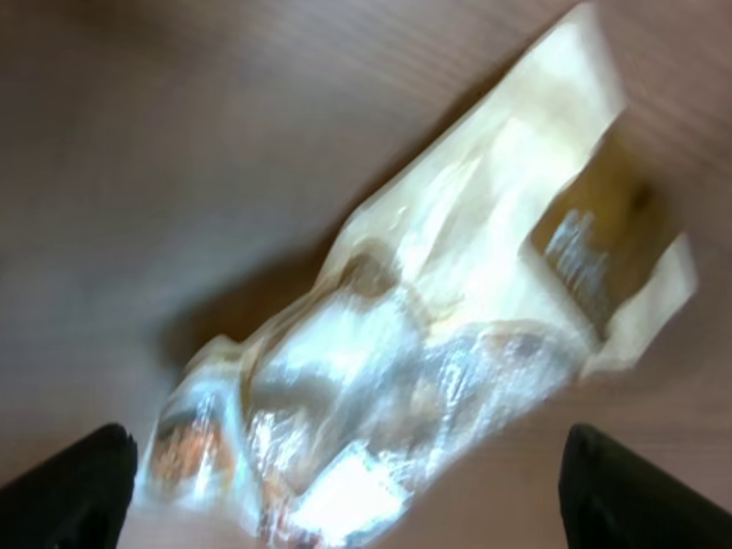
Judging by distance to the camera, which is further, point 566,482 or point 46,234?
point 46,234

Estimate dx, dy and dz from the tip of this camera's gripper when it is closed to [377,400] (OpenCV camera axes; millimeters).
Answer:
(10, 14, 93)

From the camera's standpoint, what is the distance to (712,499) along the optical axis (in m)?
0.34

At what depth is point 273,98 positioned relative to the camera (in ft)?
0.50

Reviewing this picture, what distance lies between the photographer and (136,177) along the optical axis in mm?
154

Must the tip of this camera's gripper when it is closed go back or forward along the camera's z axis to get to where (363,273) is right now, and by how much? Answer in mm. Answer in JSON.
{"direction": "forward", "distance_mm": 80}

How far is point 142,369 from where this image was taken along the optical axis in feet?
0.62

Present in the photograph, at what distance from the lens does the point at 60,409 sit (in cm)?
18.7

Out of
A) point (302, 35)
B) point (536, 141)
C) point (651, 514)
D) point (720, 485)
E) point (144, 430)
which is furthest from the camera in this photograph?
point (720, 485)

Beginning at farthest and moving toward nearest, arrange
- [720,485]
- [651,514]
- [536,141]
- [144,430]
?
[720,485] > [144,430] > [536,141] > [651,514]

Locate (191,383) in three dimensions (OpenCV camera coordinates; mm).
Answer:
(-59, 37, 164)

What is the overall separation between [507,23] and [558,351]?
120 mm

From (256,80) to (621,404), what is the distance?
0.802ft

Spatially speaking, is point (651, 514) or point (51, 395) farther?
point (51, 395)

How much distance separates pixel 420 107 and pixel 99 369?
0.15 meters

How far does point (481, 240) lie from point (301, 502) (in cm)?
12.6

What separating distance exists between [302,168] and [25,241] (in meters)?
0.09

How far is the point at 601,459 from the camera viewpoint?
0.253ft

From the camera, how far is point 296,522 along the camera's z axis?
20.3cm

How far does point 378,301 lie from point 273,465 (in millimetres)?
76

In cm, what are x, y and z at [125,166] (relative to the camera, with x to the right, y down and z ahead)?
(-7.6, -3.4, 15.1)

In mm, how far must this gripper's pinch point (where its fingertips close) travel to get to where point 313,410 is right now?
90

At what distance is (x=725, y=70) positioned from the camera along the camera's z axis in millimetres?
188

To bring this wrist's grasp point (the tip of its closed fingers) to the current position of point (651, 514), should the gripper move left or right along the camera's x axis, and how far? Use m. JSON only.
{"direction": "right", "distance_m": 0.043}

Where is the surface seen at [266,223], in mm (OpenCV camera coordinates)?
(-35, -18, 172)

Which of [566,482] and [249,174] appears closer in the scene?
[566,482]

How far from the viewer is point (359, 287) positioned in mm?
174
